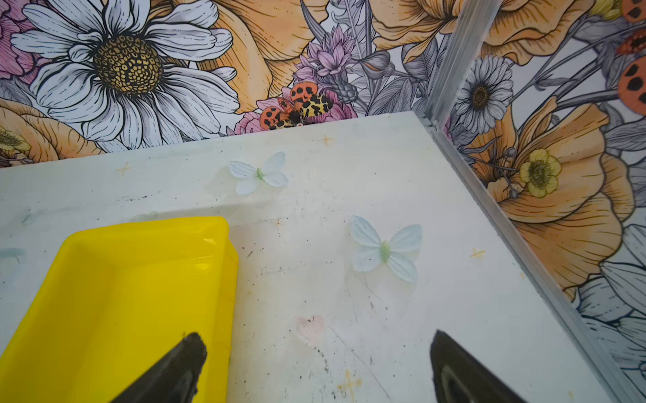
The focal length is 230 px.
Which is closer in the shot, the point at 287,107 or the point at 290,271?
the point at 290,271

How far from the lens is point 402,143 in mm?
440

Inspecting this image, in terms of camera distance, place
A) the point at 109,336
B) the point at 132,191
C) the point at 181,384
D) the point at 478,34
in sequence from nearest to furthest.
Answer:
1. the point at 181,384
2. the point at 109,336
3. the point at 132,191
4. the point at 478,34

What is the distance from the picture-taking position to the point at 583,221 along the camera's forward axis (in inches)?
12.04

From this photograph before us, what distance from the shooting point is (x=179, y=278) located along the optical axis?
0.290 m

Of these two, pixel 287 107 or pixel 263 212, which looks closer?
pixel 263 212

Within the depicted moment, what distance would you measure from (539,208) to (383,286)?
0.275m

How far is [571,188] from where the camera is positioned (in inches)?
12.38

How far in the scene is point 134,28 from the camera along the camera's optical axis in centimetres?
33.9

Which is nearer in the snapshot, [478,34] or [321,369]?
[321,369]

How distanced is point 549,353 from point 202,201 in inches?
18.86

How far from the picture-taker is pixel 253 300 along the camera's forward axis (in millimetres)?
276

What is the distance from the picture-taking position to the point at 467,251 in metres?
0.316

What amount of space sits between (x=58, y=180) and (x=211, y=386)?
469mm

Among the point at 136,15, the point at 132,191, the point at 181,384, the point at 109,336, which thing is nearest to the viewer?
the point at 181,384

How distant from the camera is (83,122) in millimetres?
412

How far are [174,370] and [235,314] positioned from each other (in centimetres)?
21.6

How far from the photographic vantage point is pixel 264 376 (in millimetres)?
233

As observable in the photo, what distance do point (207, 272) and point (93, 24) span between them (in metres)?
0.366

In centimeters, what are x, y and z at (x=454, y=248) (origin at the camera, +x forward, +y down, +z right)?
(31.8, 6.1, 18.0)

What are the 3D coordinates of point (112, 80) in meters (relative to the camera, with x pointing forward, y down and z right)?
(0.377, -0.187, -0.348)

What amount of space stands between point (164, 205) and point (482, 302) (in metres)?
0.467

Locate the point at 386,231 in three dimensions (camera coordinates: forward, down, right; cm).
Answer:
(33.3, 4.1, 9.1)
